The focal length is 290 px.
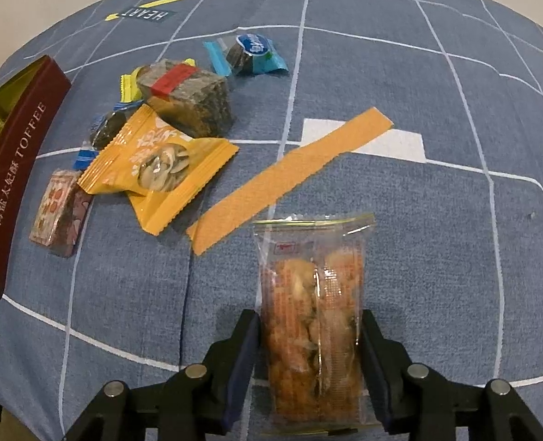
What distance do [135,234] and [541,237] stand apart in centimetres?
24.8

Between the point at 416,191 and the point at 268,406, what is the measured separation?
0.437 feet

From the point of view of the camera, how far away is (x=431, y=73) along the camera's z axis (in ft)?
0.57

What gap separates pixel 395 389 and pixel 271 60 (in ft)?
0.64

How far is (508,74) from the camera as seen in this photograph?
17.4cm

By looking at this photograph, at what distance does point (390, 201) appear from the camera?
139 mm

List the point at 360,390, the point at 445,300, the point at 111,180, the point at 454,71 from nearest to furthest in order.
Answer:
the point at 360,390 → the point at 445,300 → the point at 111,180 → the point at 454,71

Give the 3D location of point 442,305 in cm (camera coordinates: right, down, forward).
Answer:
(8.2, 4.1, 11.6)

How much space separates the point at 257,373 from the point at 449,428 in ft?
0.29

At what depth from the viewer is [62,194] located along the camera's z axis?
141mm

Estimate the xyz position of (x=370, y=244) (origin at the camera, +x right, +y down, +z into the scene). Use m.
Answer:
(0.048, 0.011, 0.132)

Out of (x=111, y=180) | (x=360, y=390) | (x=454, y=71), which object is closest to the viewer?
(x=360, y=390)

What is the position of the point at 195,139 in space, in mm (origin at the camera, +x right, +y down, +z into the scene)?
(-40, -43, 141)

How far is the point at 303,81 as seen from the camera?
178mm

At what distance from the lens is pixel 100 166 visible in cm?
14.5

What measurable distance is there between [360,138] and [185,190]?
101 millimetres

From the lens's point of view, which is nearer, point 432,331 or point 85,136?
point 432,331

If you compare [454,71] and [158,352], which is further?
[454,71]

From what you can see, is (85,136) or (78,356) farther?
(85,136)

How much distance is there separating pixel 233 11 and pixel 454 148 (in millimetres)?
245

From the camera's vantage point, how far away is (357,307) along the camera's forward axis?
0.345ft

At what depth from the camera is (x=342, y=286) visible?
0.11 m

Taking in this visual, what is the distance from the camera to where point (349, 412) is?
3.56 inches
